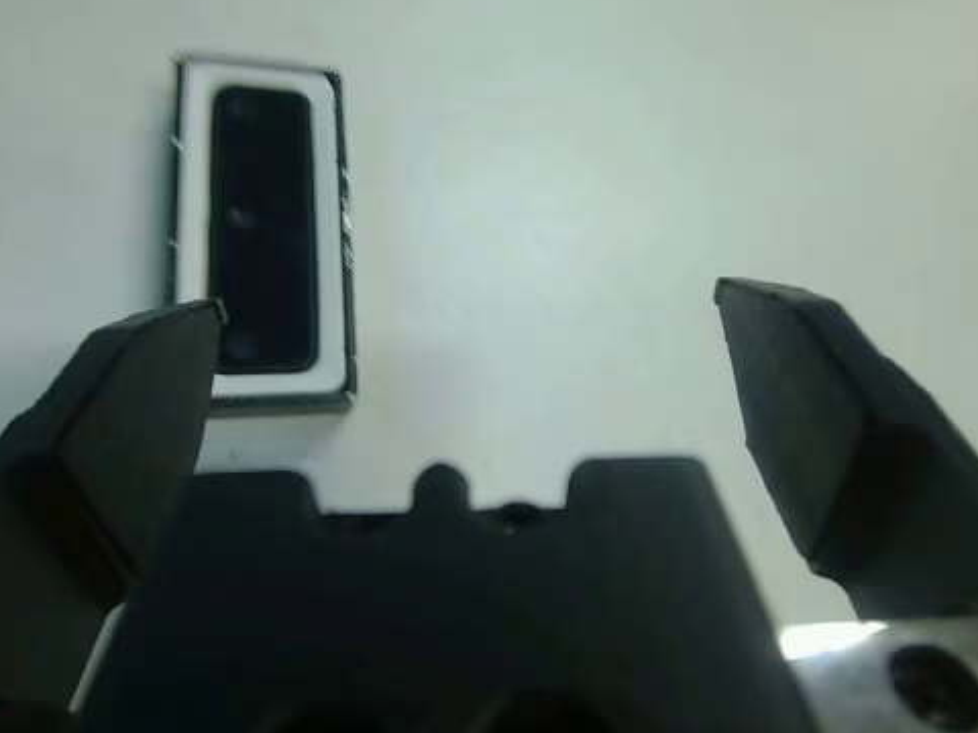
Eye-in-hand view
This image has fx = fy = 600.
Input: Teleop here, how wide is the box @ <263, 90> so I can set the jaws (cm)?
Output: 5.0 cm
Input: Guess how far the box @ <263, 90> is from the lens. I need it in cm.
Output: 19.2 cm
